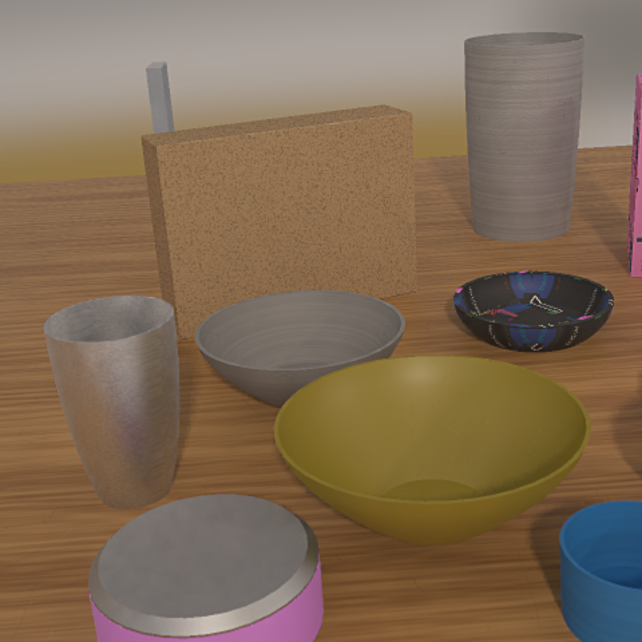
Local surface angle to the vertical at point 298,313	35°
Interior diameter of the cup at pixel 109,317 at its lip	5.5 centimetres
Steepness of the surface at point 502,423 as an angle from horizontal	47°
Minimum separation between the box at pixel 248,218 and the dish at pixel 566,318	5.5 centimetres
